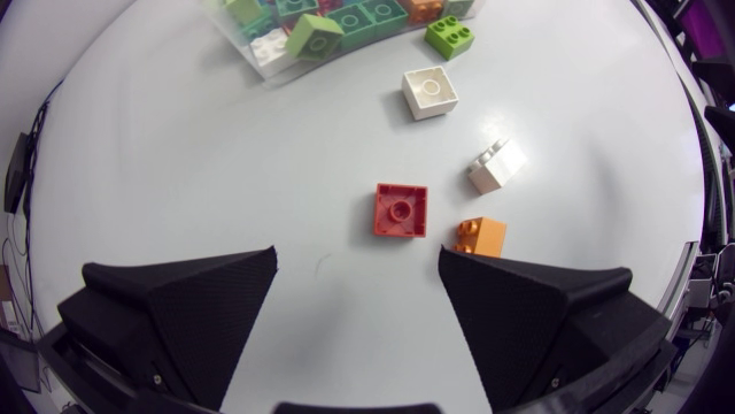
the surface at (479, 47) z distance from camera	7.9 inches
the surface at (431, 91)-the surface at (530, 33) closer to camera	The surface at (431, 91)
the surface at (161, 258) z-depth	6.9 inches
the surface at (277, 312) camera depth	6.6 inches
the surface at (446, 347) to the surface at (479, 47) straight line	10.2 inches
